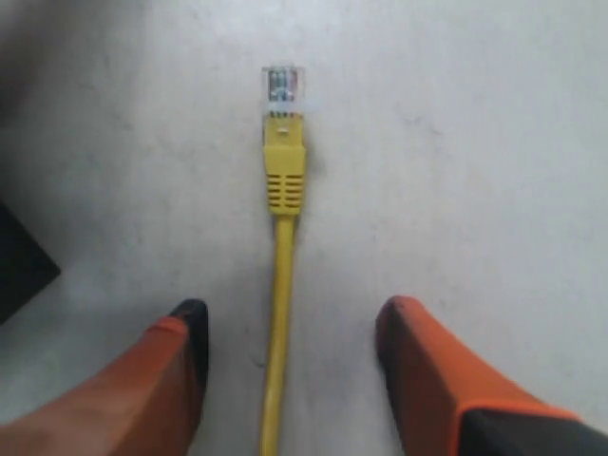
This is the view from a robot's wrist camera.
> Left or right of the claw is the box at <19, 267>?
Left, judging by the image.
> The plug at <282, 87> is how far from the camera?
The camera is 12.4 centimeters from the plug at <282, 87>.
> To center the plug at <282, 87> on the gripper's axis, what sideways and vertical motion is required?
Aligning the claw with the plug at <282, 87> in the gripper's frame takes 0.4 centimeters left and 5.8 centimeters up.
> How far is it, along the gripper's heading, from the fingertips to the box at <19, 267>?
Approximately 0.7 centimeters.
